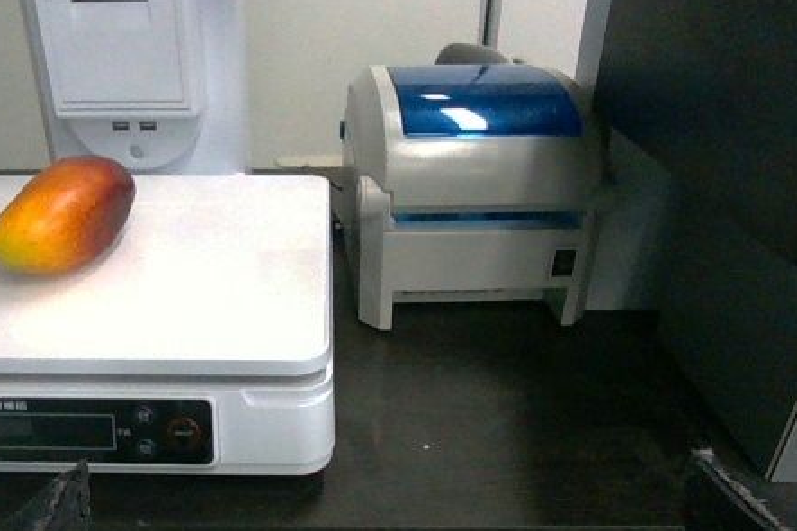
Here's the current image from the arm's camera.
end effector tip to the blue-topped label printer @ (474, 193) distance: 43cm.
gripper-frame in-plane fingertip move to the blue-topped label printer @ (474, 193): Right by 9cm, down by 10cm.
